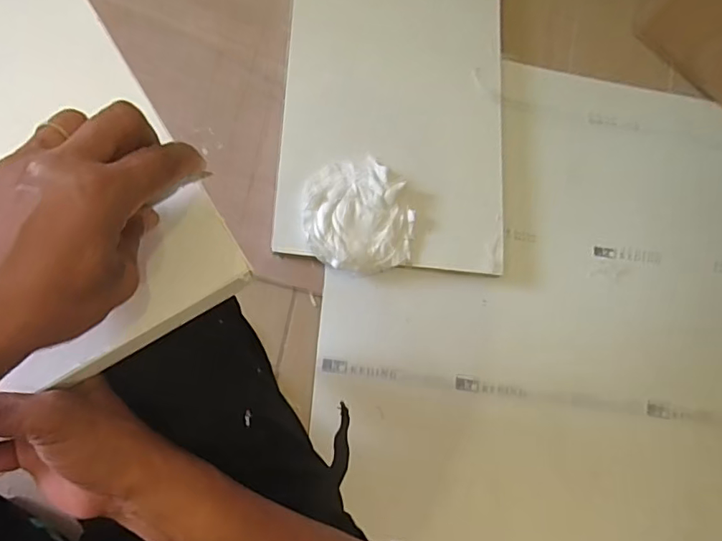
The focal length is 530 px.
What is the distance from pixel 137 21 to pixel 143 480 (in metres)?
0.79

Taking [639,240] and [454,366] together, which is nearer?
[454,366]

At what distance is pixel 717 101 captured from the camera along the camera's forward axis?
108.1cm

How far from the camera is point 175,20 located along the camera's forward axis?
34.43 inches

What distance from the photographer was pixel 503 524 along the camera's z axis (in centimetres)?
82.4

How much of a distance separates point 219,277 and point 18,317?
120 millimetres

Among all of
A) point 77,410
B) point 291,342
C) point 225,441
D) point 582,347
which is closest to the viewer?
point 77,410

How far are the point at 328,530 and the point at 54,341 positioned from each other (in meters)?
0.19

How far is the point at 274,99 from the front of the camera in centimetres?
89.9

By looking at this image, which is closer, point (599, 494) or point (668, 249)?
point (599, 494)

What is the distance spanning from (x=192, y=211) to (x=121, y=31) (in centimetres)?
65.2

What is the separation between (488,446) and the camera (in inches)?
33.88

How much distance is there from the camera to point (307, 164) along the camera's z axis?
856mm

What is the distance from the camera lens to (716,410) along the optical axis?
3.074 ft

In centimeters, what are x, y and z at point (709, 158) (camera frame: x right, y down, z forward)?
(63.3, -20.4, 106.9)

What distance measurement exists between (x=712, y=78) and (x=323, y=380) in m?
0.90

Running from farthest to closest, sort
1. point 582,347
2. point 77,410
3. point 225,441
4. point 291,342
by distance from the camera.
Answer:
point 582,347 > point 291,342 > point 225,441 > point 77,410

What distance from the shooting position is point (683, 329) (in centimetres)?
95.6

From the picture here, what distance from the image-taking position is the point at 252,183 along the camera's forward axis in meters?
0.85

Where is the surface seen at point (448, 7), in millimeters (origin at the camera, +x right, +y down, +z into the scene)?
(150, -469, 996)

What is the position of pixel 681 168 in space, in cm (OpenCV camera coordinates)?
(57.1, -18.1, 104.3)

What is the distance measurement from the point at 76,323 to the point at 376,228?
0.62 meters
